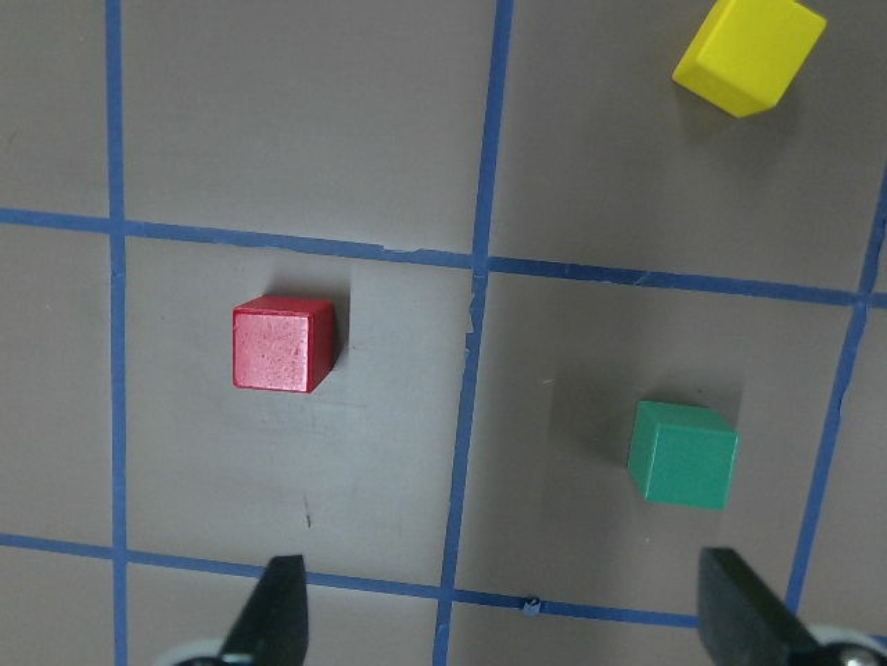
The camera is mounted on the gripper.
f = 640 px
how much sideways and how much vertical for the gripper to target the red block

left by 10.8 centimetres, up by 3.4 centimetres

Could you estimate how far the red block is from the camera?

37.1 centimetres

